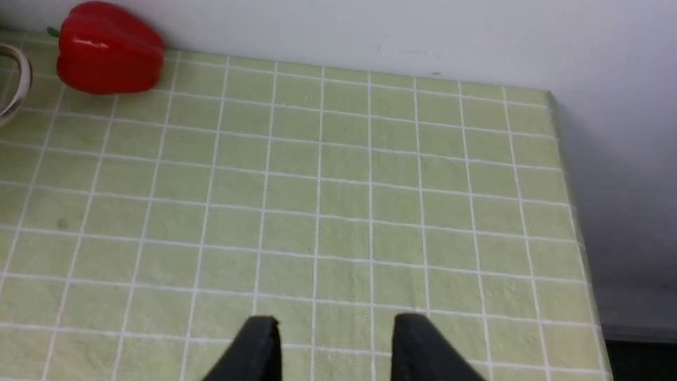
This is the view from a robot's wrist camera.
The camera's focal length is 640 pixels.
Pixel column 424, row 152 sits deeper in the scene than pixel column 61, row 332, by 5.7 inches.
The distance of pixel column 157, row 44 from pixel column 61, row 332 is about 10.4 inches.
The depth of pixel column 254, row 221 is 21.4 inches.
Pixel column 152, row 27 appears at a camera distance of 23.8 inches.
